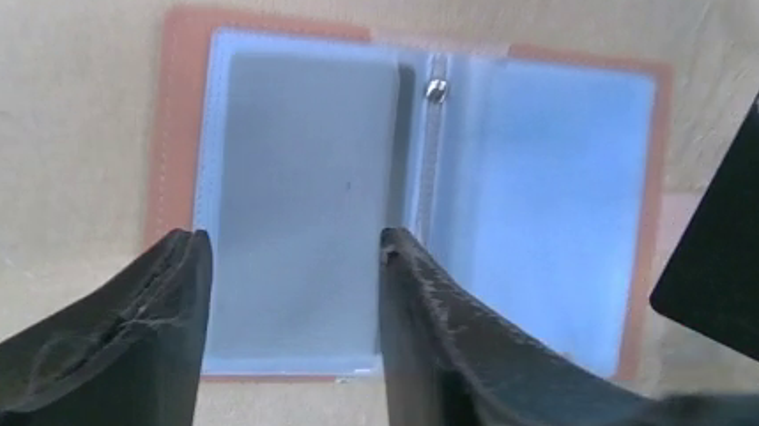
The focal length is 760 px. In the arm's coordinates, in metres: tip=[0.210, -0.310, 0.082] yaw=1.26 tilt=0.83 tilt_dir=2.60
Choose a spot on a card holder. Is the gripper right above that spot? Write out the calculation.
Card holder: at (483, 147)
Where the gripper would land: (243, 199)
Gap right in the image ≈ 0.073 m
Gap up in the image ≈ 0.014 m
Image right, in the arm's axes = (cos(yaw), sin(yaw)) = (cos(1.26), sin(1.26)) = (0.306, 0.952)
Image up, in the arm's axes = (-sin(yaw), cos(yaw)) = (-0.952, 0.306)
Move = gap right × image right + gap up × image up = 0.073 × (0.306, 0.952) + 0.014 × (-0.952, 0.306) = (0.009, 0.074) m
New position = tip + move = (0.210, -0.310) + (0.009, 0.074) = (0.219, -0.236) m
Length of the move = √(0.009² + 0.074²) = 0.075 m
Lined up (within 0.02 m)? 0.075 ≥ 0.02, so no
